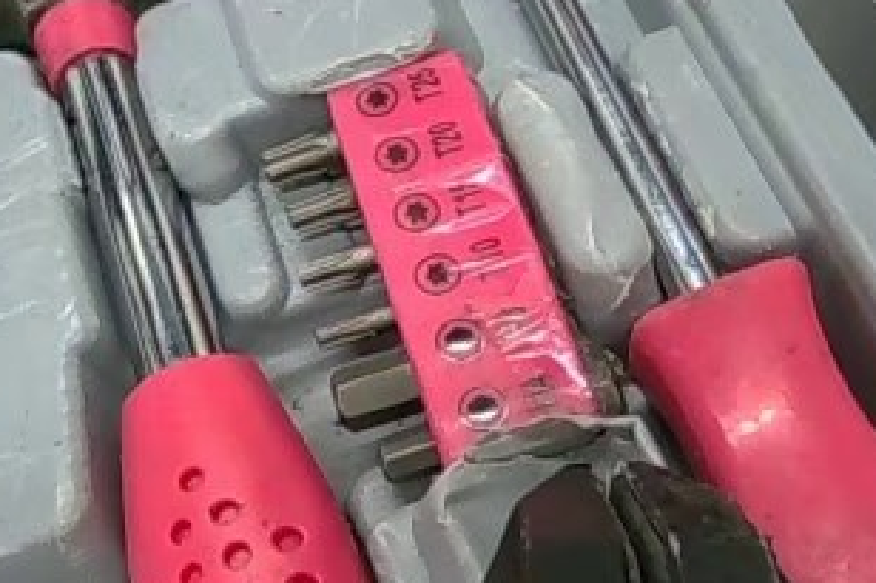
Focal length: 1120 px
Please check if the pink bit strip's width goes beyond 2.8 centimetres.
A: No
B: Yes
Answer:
A
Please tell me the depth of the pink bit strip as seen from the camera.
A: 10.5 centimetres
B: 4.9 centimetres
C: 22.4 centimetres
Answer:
A
